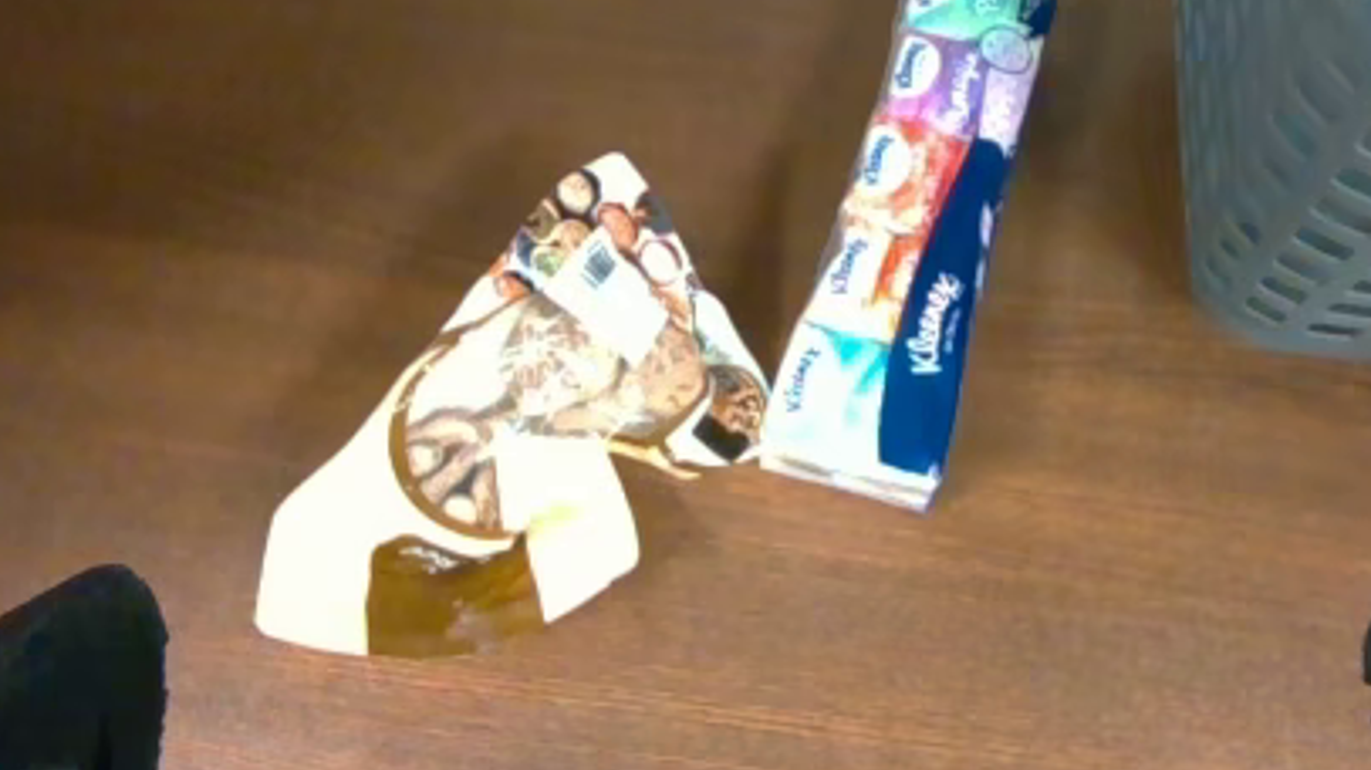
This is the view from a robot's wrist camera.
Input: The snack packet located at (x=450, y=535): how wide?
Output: 11.9 cm
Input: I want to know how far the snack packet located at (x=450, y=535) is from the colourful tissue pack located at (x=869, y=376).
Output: 17.4 cm
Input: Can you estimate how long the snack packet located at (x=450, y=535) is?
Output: 19.1 cm
